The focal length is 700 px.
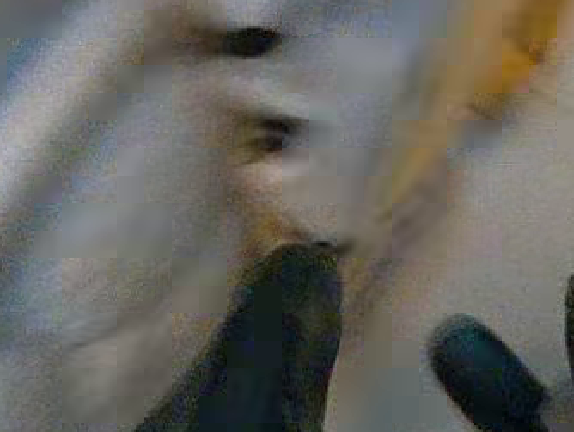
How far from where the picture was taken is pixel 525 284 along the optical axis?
0.632 meters

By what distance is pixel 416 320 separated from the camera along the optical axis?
626mm

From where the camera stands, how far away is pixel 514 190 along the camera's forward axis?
0.655 meters

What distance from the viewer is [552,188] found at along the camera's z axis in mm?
657

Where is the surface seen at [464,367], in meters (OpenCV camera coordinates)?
(0.147, 0.126, 0.567)

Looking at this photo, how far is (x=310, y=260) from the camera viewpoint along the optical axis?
0.095 metres

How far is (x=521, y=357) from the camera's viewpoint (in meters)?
0.616

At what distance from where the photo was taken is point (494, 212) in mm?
649

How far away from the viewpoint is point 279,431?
0.066m

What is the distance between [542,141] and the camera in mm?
671
